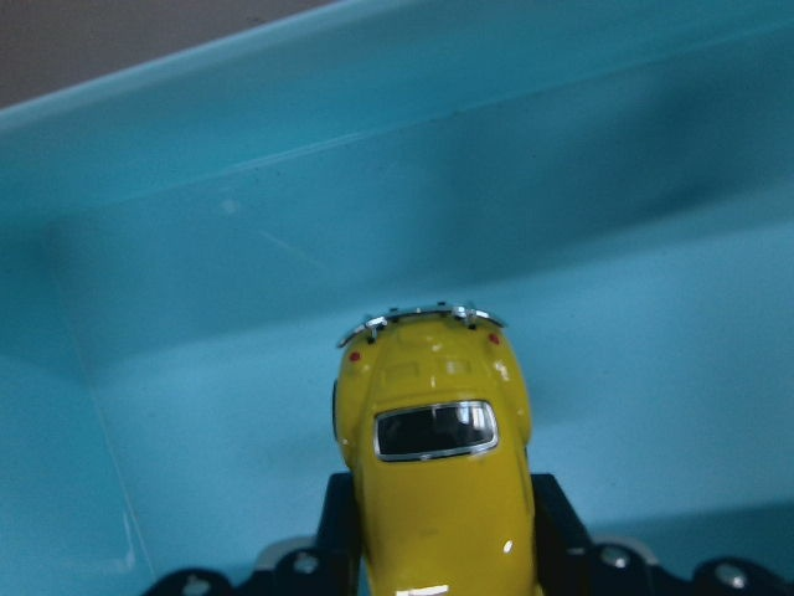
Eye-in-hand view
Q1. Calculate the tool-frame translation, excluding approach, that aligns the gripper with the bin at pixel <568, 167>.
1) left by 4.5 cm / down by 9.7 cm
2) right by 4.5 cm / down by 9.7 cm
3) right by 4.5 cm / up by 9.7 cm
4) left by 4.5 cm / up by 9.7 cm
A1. 3)

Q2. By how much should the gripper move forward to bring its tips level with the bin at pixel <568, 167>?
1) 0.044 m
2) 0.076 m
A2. 1)

